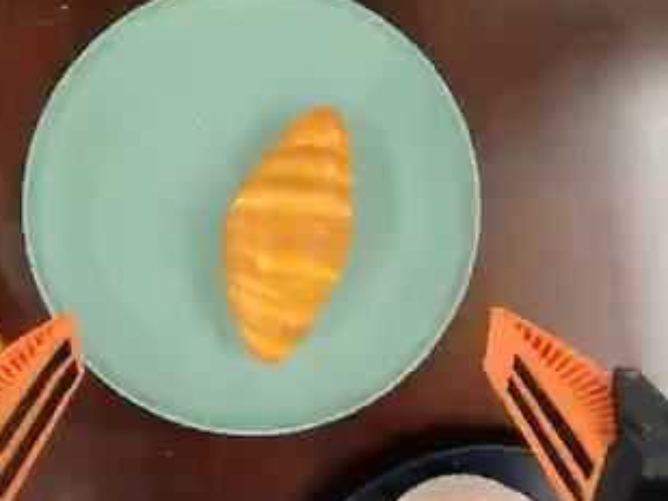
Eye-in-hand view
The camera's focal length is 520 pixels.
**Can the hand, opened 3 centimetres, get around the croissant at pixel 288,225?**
nope

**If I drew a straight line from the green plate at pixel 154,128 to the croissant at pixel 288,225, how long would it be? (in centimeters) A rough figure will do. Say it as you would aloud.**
ten centimetres

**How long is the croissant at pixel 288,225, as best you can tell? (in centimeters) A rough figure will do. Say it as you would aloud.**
twelve centimetres

